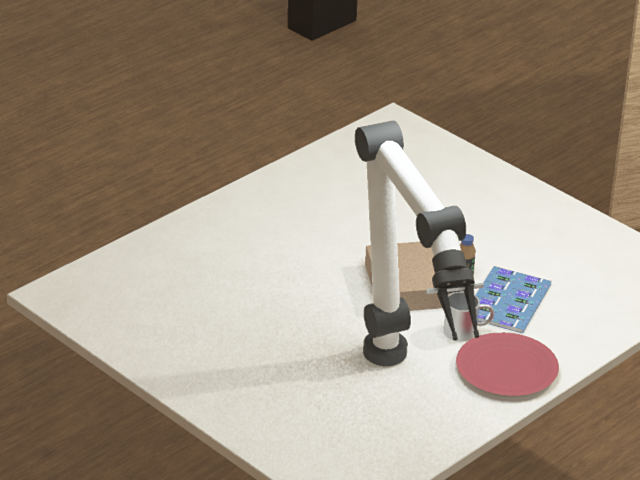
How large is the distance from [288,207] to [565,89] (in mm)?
1985

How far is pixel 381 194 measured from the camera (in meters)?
4.523

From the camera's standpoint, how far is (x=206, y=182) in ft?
21.009

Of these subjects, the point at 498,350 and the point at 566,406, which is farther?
the point at 566,406

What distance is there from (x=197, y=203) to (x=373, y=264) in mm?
746

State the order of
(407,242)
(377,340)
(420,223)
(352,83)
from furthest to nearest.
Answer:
(352,83), (407,242), (377,340), (420,223)

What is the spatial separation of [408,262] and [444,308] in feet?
2.048

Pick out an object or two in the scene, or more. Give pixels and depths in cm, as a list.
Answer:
- mug (464, 317): 473.3 cm
- book (511, 298): 489.4 cm

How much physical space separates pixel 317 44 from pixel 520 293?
239.7 cm

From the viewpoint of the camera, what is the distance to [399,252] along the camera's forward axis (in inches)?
195.07

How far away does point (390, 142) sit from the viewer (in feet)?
14.672

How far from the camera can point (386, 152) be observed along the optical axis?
446.0 cm

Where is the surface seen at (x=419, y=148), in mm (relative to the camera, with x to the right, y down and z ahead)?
(256, -235, 5445)

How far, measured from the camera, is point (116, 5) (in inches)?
287.84

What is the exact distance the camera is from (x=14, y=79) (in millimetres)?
6874

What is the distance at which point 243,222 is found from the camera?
5.140m

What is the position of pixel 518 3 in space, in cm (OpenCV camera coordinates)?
(69.5, -82.8, 741.4)

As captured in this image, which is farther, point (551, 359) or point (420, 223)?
point (551, 359)
